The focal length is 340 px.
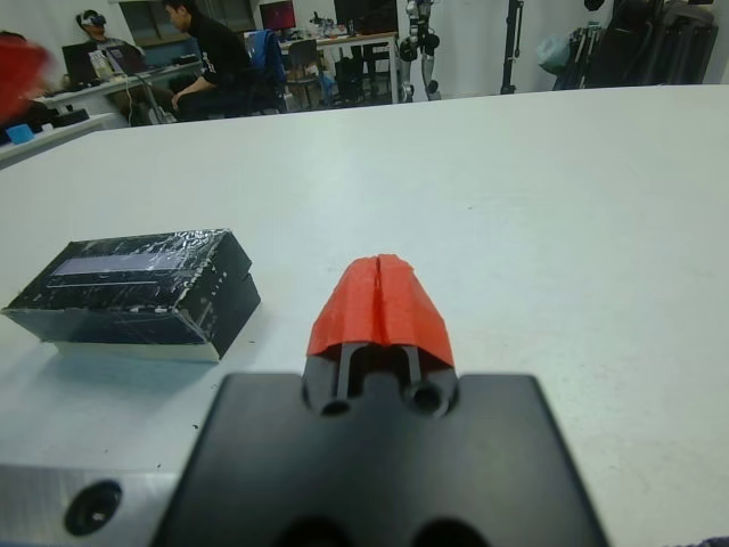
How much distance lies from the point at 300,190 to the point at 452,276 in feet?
0.723

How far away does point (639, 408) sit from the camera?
0.125m

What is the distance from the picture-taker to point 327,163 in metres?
0.430

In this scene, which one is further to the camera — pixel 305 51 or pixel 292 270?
pixel 305 51

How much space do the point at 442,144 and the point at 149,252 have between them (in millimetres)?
386

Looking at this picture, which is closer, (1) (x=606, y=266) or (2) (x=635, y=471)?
(2) (x=635, y=471)

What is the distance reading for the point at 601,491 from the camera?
0.341 ft

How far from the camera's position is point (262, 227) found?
0.944 feet

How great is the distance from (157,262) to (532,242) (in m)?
0.222

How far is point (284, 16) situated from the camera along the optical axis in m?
3.109

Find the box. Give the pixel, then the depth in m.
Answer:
[137,299], 0.148 m

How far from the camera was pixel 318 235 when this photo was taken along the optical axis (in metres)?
0.268

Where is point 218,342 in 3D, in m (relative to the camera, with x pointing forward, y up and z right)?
(0.164, -0.023, -0.076)

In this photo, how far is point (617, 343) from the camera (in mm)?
152

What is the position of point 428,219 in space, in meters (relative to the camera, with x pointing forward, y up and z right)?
(0.271, 0.061, 0.043)

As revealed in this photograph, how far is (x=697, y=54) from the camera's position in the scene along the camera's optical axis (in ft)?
4.627

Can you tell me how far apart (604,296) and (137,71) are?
363.9cm

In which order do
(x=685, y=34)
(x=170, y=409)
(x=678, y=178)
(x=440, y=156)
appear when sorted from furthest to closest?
(x=685, y=34), (x=440, y=156), (x=678, y=178), (x=170, y=409)
